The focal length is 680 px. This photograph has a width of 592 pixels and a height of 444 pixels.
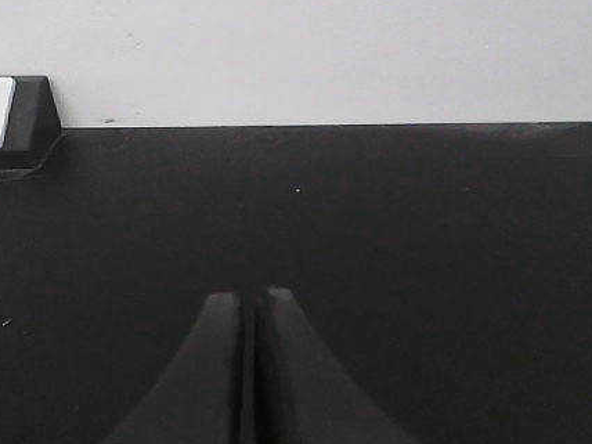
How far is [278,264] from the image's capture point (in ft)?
1.881

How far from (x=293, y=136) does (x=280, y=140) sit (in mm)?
17

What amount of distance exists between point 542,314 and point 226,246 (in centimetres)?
25.4

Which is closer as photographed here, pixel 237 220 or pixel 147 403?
pixel 147 403

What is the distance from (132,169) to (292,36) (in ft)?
0.709

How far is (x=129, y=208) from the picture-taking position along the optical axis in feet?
2.122

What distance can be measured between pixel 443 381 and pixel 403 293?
0.084m

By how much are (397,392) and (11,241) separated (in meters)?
0.367

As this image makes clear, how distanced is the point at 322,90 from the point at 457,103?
14.2cm

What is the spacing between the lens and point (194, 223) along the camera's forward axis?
624mm

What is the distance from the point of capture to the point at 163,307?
538mm

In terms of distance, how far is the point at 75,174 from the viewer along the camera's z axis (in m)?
0.695

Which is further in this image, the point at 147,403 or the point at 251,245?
the point at 251,245

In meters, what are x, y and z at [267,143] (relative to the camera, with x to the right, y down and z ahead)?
(-0.030, -0.085, 0.730)

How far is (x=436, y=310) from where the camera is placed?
0.528m

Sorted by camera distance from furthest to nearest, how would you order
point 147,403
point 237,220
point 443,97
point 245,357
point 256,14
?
point 443,97
point 256,14
point 237,220
point 245,357
point 147,403

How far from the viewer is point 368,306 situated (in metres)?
0.532

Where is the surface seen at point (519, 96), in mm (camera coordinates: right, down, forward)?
(231, -132, 726)

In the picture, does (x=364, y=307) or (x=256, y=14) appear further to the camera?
(x=256, y=14)

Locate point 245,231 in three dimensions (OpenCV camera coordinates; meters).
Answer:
(-0.045, 0.009, 0.612)

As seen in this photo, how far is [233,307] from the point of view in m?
0.114

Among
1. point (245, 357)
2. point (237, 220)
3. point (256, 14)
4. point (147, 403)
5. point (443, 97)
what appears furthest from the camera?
point (443, 97)

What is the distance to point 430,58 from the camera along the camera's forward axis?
704 millimetres
